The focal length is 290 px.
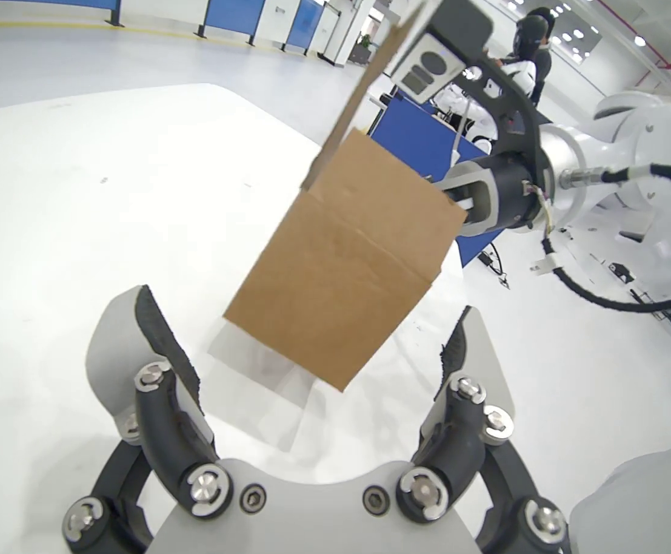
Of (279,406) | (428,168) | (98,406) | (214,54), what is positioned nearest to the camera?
(98,406)

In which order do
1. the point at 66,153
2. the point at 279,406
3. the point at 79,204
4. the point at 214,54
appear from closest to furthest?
the point at 279,406, the point at 79,204, the point at 66,153, the point at 214,54

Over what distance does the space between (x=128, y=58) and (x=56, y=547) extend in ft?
10.181

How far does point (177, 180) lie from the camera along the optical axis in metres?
0.311

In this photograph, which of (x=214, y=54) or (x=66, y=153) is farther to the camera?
(x=214, y=54)

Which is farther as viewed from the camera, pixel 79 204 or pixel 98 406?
pixel 79 204

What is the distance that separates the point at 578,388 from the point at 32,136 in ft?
9.482

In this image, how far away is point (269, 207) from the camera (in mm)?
366

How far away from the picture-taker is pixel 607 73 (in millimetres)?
5483

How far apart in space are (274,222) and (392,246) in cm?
22.5

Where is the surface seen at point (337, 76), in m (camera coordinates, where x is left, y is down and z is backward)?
(-0.034, -3.942, -5.865)

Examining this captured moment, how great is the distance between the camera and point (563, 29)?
560.5 centimetres

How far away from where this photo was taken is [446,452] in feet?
0.214

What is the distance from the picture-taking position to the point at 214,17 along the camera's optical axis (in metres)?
3.564

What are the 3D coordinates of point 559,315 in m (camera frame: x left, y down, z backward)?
(-2.195, 0.372, -2.914)

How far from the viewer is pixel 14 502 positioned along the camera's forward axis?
0.097m

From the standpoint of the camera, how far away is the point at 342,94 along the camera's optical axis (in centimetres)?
520.4

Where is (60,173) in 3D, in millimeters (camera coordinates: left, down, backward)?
(245, -94, -235)

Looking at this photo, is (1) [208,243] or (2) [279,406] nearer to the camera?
(2) [279,406]

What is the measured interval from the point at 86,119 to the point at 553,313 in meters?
3.505

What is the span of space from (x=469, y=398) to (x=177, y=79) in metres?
3.025

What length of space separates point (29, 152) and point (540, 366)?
2.532m

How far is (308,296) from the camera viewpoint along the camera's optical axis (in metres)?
0.158
